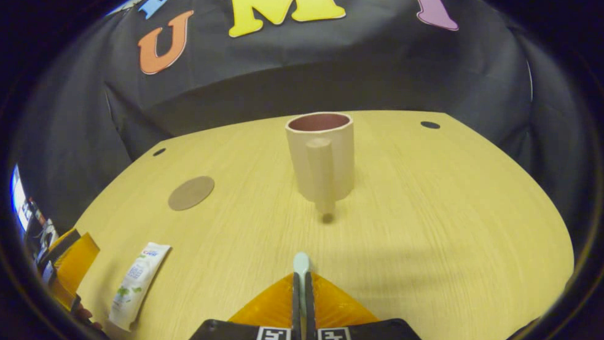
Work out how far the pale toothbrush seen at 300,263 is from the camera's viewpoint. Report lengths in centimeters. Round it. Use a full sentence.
The camera sees the pale toothbrush seen at 300,263 at a depth of 15 centimeters.
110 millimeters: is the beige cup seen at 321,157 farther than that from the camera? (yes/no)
Yes
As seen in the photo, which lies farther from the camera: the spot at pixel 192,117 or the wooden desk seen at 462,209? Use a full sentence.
Of the spot at pixel 192,117 and the wooden desk seen at 462,209, the more remote from the camera is the spot at pixel 192,117.
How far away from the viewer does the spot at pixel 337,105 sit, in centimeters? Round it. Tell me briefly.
The spot at pixel 337,105 sits 56 centimeters from the camera.
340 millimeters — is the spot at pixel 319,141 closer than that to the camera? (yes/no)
Yes
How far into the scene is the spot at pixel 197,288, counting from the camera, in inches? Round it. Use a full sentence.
Relative to the camera, the spot at pixel 197,288 sits at a depth of 6 inches.
